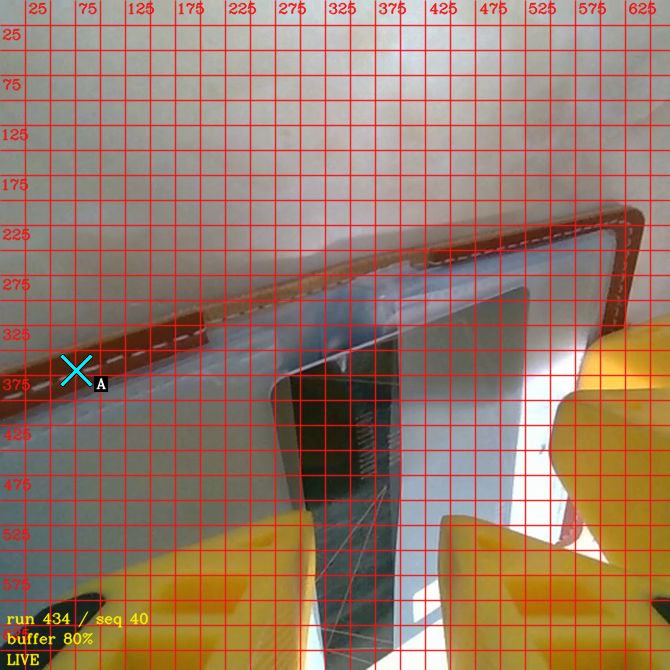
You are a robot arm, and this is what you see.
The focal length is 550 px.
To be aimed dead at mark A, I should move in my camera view up.
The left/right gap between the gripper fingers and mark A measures 4.3 centimetres left.
